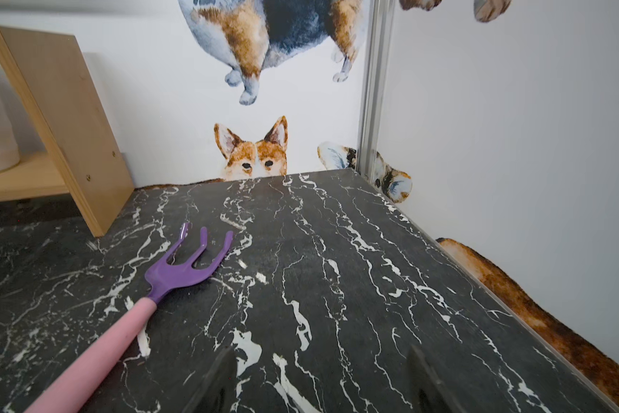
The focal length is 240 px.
how far should the hand go to the side and up or down to be in front of the toy fork
(Unit: millimeters) Format: JSON Positive means left and up.
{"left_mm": 177, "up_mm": -88}
Tell me whether the jaws would still fall short of the toy fork once pushed 50 millimetres along their axis. Format: JSON
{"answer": false}
